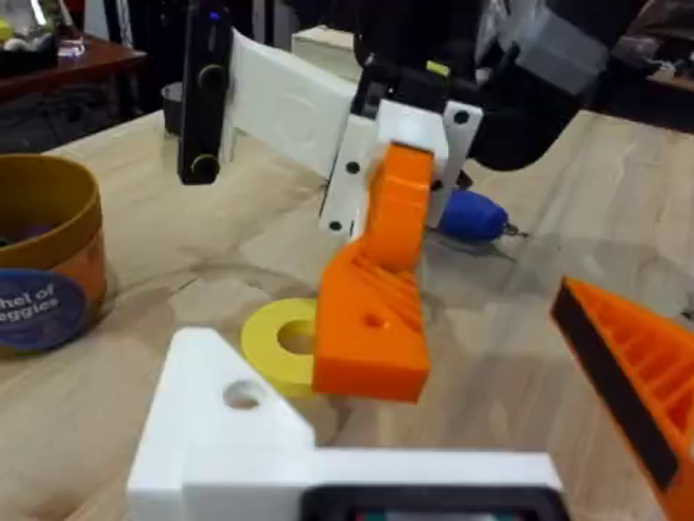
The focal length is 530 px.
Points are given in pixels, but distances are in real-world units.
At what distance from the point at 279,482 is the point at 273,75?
269 millimetres

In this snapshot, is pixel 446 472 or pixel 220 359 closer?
pixel 446 472

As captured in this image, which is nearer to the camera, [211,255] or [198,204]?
[211,255]

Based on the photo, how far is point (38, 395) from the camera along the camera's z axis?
0.342 metres

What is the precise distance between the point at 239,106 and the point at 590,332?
0.254 meters

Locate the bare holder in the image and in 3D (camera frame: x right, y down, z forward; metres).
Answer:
(232,426), at (-0.028, 0.041, 0.127)

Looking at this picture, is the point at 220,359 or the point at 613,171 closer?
the point at 220,359

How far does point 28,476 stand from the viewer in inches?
11.62

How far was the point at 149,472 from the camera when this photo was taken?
0.120 metres

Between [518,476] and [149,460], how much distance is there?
3.27 inches

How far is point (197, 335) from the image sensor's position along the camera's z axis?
15.3 cm

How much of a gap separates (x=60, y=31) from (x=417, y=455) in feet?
5.657

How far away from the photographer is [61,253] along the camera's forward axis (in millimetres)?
333

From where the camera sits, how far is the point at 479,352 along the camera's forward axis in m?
0.410

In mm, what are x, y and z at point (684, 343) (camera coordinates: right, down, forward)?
(104, 26, 170)

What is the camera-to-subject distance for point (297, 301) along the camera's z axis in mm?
415

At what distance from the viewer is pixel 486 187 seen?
0.636m

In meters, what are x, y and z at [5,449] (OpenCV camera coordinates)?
(-0.209, 0.115, 0.307)
